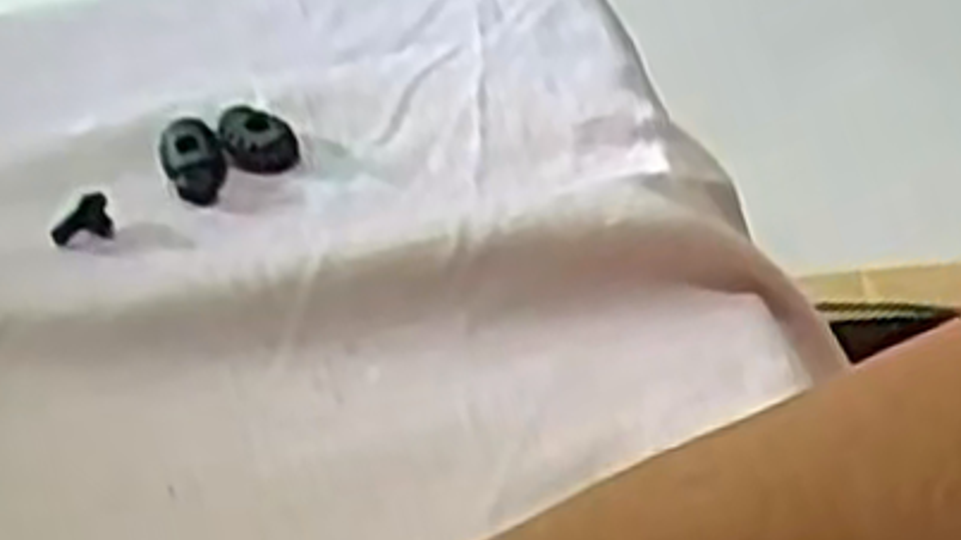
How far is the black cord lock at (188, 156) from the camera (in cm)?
47.7
